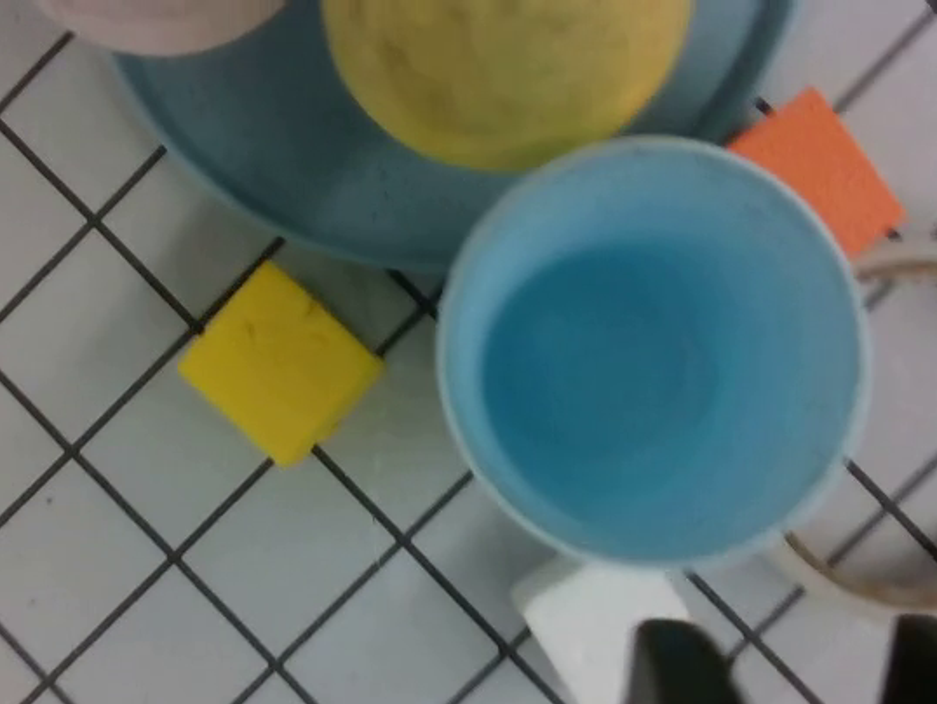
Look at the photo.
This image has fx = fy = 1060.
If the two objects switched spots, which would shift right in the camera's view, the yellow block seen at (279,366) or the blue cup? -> The yellow block
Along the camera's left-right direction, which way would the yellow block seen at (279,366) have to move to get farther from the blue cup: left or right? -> Left
